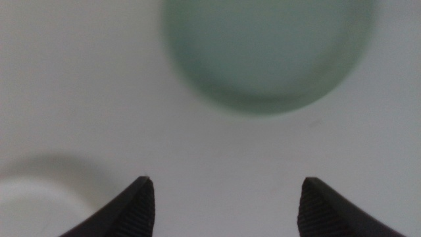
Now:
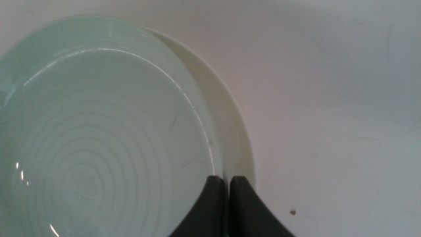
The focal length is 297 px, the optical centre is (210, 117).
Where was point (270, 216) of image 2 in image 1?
on the gripper
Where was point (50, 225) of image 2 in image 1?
out of view
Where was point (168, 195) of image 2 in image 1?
out of view
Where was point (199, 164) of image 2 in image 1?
out of view
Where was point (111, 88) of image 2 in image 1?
[16, 221]
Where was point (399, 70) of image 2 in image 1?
[188, 155]
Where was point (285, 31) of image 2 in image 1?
[120, 150]
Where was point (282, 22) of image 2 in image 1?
[116, 145]
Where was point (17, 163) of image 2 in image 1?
out of view
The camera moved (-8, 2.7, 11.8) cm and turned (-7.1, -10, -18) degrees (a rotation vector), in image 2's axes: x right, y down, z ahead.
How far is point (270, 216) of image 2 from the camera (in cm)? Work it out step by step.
Match in image 1: it moves with the camera, so can't triangulate
Depth by eye ≈ 8.6 cm
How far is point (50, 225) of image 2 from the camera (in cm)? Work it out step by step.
Match in image 1: out of view, so can't triangulate
Depth by eye ≈ 19.7 cm
